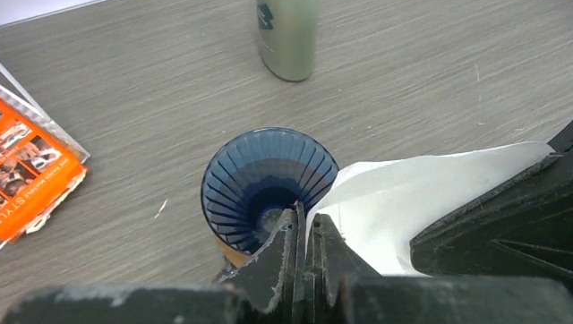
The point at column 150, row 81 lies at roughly 50.0 centimetres from the camera.
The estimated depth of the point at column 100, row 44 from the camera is 52.7 centimetres.
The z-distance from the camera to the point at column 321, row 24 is 54.4 centimetres.
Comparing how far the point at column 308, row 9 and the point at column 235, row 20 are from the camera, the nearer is the point at column 308, row 9.
